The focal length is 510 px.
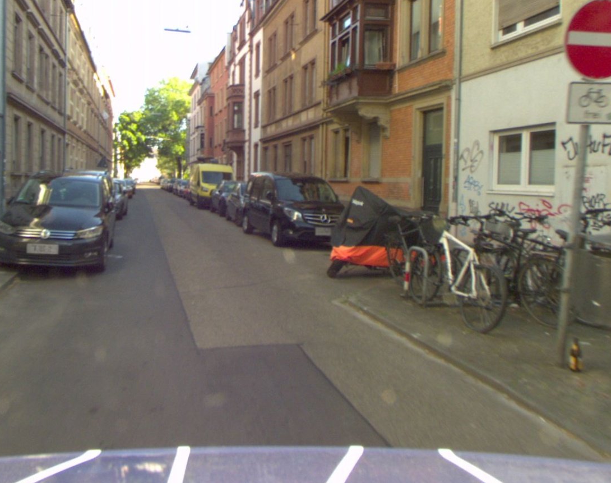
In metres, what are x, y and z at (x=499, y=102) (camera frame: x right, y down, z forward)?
(3.95, -3.02, 12.01)

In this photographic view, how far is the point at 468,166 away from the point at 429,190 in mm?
1927

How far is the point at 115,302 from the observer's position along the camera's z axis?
21.8ft

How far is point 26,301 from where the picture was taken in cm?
640

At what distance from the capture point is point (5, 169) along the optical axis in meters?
14.3

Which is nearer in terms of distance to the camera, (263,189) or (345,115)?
(263,189)

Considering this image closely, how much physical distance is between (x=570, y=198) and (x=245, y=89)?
29420 mm

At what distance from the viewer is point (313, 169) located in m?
24.0

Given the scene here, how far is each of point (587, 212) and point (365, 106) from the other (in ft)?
25.1

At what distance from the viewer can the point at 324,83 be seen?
2169 centimetres

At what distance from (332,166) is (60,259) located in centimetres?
1535

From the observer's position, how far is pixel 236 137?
3703cm

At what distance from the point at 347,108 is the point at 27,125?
11.6m

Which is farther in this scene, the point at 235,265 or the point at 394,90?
the point at 394,90

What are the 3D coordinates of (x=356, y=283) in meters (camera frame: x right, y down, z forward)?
(0.72, 0.67, 9.03)

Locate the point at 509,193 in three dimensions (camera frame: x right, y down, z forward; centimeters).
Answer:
(409, -108, 1209)

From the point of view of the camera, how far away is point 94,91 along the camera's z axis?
1640 inches

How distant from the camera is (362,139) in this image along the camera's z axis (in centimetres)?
1835

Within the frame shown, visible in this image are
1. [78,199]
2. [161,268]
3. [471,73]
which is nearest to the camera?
[161,268]

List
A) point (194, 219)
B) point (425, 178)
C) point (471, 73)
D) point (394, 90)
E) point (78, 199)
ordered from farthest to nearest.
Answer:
point (194, 219) > point (394, 90) > point (425, 178) > point (471, 73) > point (78, 199)

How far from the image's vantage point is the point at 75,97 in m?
29.5

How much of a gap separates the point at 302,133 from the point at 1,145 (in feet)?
46.6

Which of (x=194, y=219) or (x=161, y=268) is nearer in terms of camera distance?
(x=161, y=268)
